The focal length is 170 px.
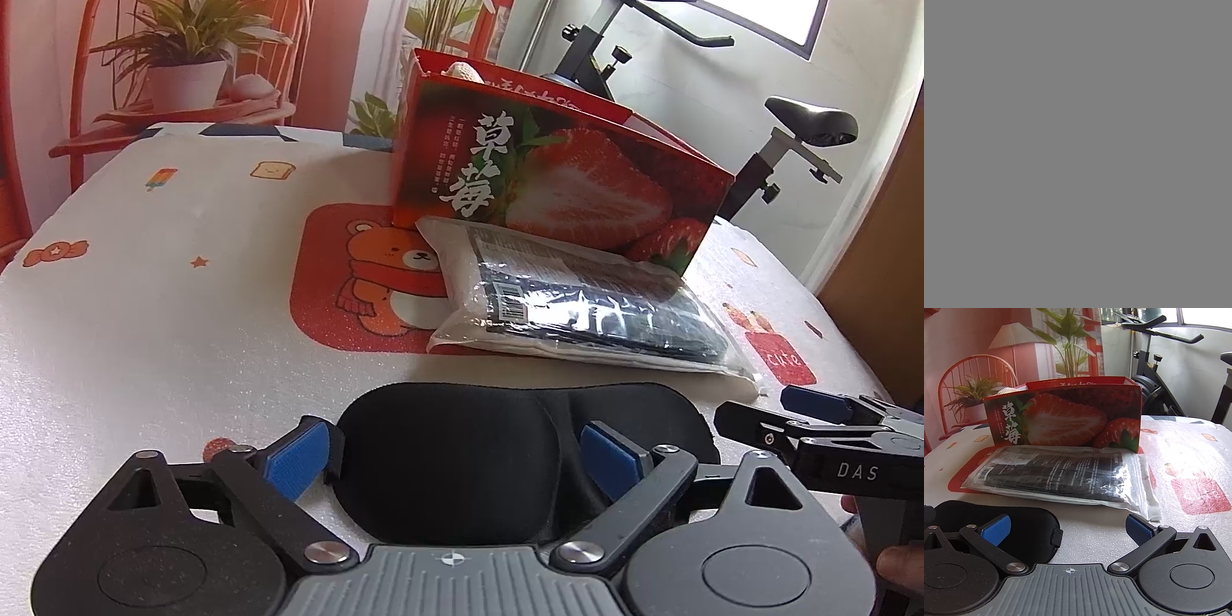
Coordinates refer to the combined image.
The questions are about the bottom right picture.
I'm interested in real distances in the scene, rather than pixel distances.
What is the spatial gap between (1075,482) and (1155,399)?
0.983 meters

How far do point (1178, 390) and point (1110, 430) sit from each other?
3.783 feet

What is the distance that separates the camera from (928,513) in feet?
0.472

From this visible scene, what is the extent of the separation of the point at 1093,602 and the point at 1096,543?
14.6 centimetres

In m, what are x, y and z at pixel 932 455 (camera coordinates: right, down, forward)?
(-0.471, -0.031, 0.434)

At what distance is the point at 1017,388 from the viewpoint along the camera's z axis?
1.509ft

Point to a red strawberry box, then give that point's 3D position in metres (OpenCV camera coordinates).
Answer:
(1065, 419), at (-0.023, -0.077, 0.318)

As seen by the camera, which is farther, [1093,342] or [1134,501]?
[1093,342]

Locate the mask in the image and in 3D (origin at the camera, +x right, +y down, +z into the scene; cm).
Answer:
(1029, 528), at (-5.4, 7.4, 18.3)

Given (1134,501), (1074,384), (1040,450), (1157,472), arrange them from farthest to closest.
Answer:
(1074,384)
(1040,450)
(1157,472)
(1134,501)

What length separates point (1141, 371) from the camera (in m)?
1.022

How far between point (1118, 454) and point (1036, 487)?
0.155m

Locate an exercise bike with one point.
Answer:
(1231, 379)

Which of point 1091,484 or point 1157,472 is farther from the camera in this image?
point 1157,472

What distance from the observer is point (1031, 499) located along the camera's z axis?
0.243 metres

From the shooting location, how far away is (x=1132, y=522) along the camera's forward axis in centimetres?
11.6

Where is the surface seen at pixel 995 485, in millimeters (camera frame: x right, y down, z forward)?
(-120, 32, 236)

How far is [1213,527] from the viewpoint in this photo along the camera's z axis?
167mm

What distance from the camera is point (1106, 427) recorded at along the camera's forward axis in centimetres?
31.3

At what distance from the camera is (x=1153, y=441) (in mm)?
380
